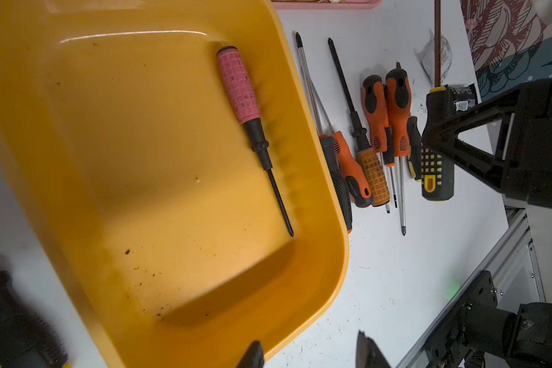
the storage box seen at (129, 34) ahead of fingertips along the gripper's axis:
0.151m
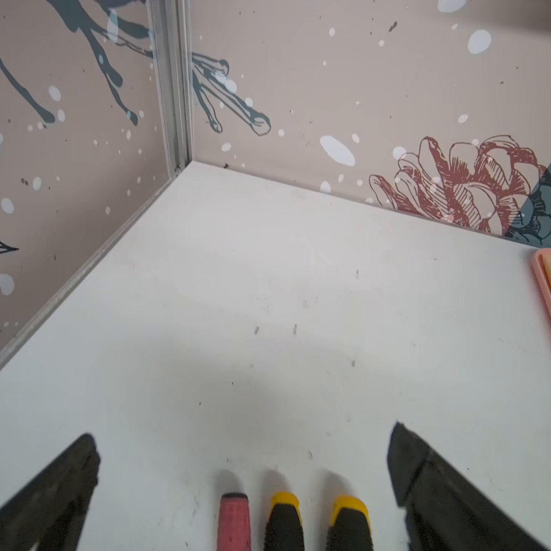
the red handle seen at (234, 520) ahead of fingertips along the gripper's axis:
0.046m
